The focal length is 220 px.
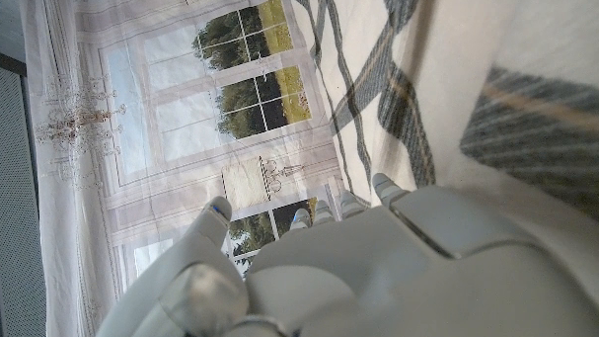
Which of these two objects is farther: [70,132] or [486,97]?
[70,132]

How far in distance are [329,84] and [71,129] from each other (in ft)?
2.420

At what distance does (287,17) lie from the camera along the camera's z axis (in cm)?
62.6

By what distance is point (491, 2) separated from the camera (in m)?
0.099

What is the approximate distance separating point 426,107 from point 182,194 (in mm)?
578

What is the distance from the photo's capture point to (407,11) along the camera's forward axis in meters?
0.127

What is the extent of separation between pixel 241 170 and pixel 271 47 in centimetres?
32.7

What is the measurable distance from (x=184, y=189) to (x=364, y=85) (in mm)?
506

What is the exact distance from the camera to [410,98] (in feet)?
0.577

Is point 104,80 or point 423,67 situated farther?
point 104,80

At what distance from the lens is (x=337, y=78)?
372 mm

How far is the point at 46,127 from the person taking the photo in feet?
1.944

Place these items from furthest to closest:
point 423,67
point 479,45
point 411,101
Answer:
point 411,101 > point 423,67 > point 479,45

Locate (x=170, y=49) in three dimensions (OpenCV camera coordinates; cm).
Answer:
(-37.3, -31.3, 61.9)

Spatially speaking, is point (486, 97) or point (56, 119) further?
point (56, 119)

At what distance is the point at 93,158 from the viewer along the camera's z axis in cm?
58.0

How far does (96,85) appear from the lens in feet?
2.005

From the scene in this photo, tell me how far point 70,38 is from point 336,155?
0.845 metres

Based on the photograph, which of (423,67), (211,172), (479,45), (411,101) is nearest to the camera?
(479,45)

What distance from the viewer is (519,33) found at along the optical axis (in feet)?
0.240

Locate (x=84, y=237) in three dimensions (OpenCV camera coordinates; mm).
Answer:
(-568, 167, 550)

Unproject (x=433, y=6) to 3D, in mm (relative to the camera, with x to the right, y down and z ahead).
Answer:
(77, -85, 131)

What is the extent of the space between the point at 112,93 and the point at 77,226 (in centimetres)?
34.9
